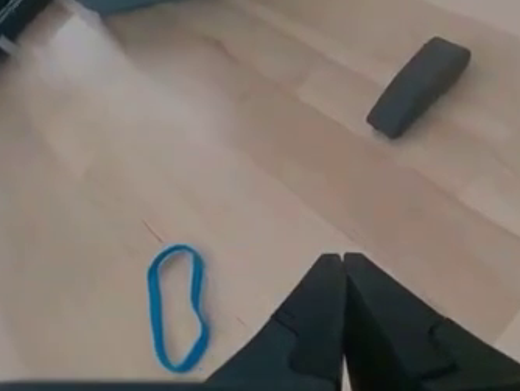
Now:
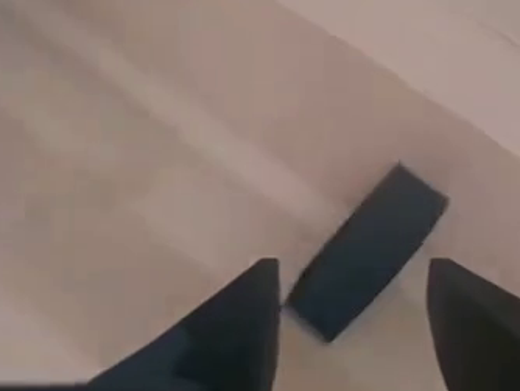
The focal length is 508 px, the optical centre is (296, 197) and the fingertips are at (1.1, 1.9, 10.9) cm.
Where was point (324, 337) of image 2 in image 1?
[388, 137]
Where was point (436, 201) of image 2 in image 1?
[462, 52]
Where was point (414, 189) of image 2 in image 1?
[446, 47]
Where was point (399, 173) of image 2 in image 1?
[435, 40]
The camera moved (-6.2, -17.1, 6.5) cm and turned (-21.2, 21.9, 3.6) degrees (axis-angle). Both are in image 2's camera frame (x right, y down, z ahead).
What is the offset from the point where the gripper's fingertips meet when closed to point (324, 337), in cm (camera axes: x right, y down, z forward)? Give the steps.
In image 1: (388, 137)
Lens distortion: small
Without the rotation = (388, 137) rotated by (21.2, -21.9, -3.6) degrees = (177, -76)
Parallax in y = -76 - 337 = -413 px
Pixels from centre = -76 - 197 = -273 px
Depth = (focal length * move down - pixels from centre * move ahead) / parallax = (508 * (-17.1) - (-273) * 6.5) / (-413) = (-8686.8 - (-1774.5)) / (-413) = -6912.3 / (-413) = 16.7 cm
Right of the camera = (x - centre x) * depth / focal length = (324 - 296) * 16.7 / 508 = 0.9 cm
Down from the camera = (y - centre y) * depth / focal length = (337 - 197) * 16.7 / 508 = 4.6 cm
Offset = (right, down, depth) - fingertips = (0.9, 4.6, 16.7) - (1.1, 1.9, 10.9) = (-0.2, 2.7, 5.8) cm
If I closed now, would that point be between the fingertips? no
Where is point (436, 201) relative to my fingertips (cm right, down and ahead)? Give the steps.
In image 1: (462, 52)
Lens distortion: small
Without the rotation = (462, 52) rotated by (21.2, -21.9, -3.6) degrees = (255, -180)
Parallax in y = -180 - 201 = -381 px
Pixels from centre = -180 - 197 = -377 px
Depth = (focal length * move down - pixels from centre * move ahead) / parallax = (508 * (-17.1) - (-377) * 6.5) / (-381) = (-8686.8 - (-2450.5)) / (-381) = -6236.3 / (-381) = 16.4 cm
Right of the camera = (x - centre x) * depth / focal length = (436 - 296) * 16.4 / 508 = 4.5 cm
Down from the camera = (y - centre y) * depth / focal length = (201 - 197) * 16.4 / 508 = 0.1 cm
Offset = (right, down, depth) - fingertips = (4.5, 0.1, 16.4) - (1.1, 1.9, 10.9) = (3.4, -1.8, 5.5) cm
If I closed now, would that point be between the fingertips? no
